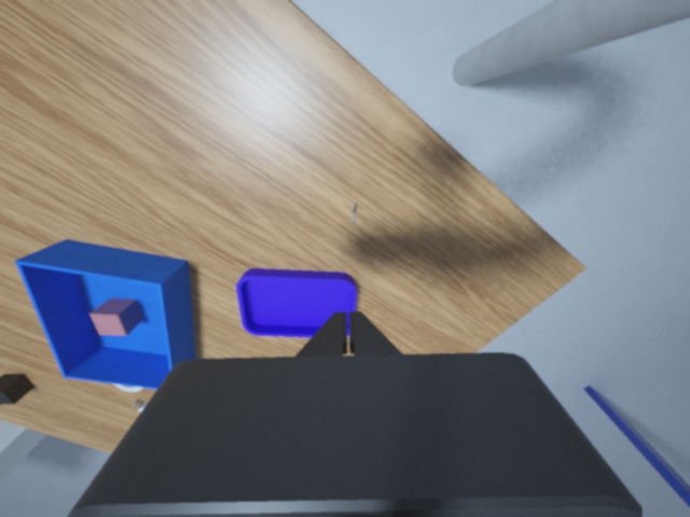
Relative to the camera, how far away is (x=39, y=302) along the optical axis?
0.32 metres

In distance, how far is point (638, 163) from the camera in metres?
0.97

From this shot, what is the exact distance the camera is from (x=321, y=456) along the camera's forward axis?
6.9cm

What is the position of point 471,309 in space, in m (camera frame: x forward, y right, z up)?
(0.395, 0.190, -0.077)

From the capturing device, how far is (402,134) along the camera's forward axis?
28.6cm

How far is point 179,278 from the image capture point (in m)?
0.34

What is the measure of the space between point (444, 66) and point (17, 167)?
1011 millimetres

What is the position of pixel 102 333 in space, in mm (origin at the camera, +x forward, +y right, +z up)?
(364, -334, -104)

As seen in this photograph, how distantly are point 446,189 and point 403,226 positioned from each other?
0.07 m

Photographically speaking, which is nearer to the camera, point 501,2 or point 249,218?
point 249,218

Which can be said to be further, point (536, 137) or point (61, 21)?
point (536, 137)

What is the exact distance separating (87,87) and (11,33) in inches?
2.67

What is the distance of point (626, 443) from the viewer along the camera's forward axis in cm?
180.7

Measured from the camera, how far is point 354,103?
0.27 m

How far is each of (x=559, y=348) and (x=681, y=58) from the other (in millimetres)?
1249

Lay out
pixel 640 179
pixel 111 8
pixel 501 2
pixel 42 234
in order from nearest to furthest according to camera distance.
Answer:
pixel 111 8 → pixel 42 234 → pixel 501 2 → pixel 640 179

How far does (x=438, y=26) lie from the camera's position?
0.79m
